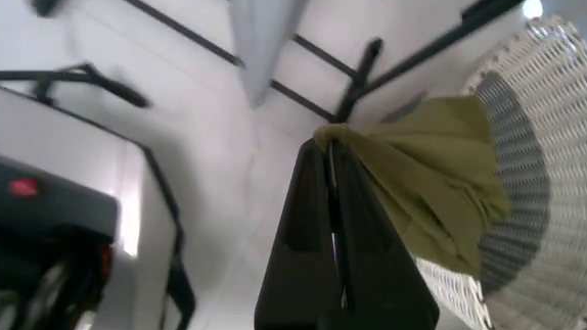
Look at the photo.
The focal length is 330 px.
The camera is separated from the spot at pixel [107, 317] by 490 mm.
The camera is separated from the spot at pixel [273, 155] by 862 mm.
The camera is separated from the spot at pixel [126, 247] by 507 mm.
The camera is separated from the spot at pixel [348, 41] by 945 mm.
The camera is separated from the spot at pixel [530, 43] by 602 mm.
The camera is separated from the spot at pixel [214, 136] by 824 mm.
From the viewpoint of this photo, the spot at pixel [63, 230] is 520 mm away.
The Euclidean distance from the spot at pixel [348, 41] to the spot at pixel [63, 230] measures 808 mm.
